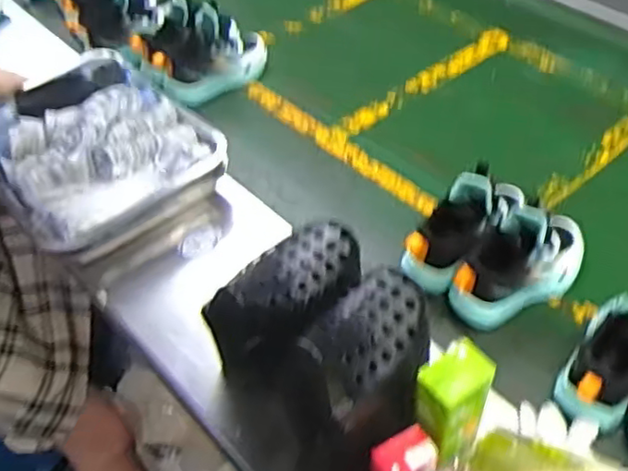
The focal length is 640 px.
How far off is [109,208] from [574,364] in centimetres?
54.2

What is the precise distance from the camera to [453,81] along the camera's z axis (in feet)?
3.503

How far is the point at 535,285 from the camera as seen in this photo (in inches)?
28.87

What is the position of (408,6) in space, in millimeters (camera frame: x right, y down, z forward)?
(181, -438, 1224)

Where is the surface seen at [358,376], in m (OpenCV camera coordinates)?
(0.037, 0.115, 0.526)

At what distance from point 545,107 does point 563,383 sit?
501mm

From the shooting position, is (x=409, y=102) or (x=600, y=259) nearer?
(x=600, y=259)

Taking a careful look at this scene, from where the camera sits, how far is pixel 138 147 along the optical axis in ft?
2.721

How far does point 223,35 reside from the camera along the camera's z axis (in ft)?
3.347

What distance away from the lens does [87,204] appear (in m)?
0.752

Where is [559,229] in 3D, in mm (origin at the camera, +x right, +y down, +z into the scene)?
(300, -7, 781)

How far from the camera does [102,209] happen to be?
29.60 inches

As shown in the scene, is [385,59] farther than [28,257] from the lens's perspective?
Yes

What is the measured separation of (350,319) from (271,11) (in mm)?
1114

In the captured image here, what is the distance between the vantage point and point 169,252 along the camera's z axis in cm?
82.6

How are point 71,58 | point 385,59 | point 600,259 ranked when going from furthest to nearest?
point 71,58, point 385,59, point 600,259

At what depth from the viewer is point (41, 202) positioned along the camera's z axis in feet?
2.413

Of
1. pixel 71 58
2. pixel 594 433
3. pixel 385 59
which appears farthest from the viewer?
pixel 71 58

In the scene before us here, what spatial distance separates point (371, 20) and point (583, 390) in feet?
2.474

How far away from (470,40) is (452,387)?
815 millimetres

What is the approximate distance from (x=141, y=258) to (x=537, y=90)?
0.672 metres

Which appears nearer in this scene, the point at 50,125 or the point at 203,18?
the point at 50,125

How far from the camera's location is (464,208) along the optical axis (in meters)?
0.772
